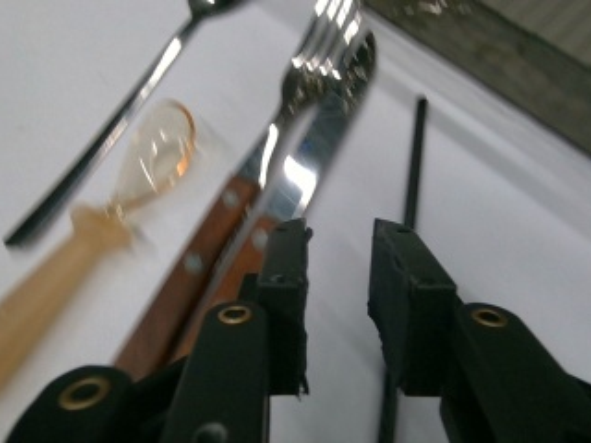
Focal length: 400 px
Looking through the camera, the knife @ (314, 176) is about 6.1 inches away.
The distance between the lens and pixel (355, 26) is 7.3 inches.
The z-distance from the camera to the black chopstick @ (416, 167) is 6.3 inches.
The segment joining the black chopstick @ (416, 167) and the knife @ (314, 176) has a length of 1.6 inches.
